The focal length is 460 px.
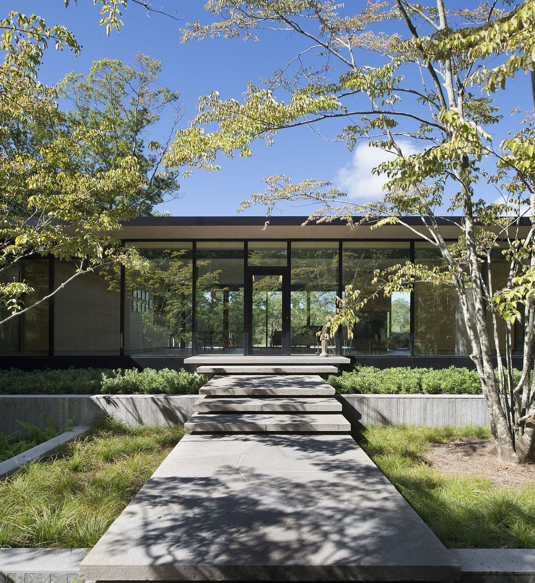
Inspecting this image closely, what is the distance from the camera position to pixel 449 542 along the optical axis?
343 centimetres

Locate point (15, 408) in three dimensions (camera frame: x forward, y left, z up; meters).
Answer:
(7.43, 4.05, -1.88)

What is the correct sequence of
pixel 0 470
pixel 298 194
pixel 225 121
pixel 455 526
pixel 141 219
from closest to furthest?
pixel 455 526 < pixel 0 470 < pixel 225 121 < pixel 298 194 < pixel 141 219

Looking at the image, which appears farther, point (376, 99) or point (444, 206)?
point (444, 206)

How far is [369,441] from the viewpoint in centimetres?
629

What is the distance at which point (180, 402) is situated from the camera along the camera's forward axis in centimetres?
746

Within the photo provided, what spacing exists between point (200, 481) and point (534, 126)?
5.58 m

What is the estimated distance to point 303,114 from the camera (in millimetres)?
5253

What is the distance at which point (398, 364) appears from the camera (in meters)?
11.3

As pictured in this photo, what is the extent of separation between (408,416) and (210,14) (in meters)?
6.77

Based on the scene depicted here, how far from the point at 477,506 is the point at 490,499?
0.20m

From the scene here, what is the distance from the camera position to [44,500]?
158 inches

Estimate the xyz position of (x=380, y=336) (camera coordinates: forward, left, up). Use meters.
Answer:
(11.47, -2.80, -1.12)

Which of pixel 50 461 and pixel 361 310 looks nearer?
pixel 50 461

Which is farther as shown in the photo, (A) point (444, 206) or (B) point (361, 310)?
(B) point (361, 310)

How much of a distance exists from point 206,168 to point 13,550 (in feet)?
15.3

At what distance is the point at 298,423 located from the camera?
5.90 m

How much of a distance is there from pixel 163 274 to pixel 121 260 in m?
3.73

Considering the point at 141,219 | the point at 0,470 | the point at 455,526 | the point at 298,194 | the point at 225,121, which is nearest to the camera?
the point at 455,526

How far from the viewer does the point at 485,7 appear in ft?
22.0

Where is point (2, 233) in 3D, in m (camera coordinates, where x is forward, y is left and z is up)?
(8.34, 4.83, 1.05)

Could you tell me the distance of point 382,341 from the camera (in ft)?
37.5

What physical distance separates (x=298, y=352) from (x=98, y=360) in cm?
486
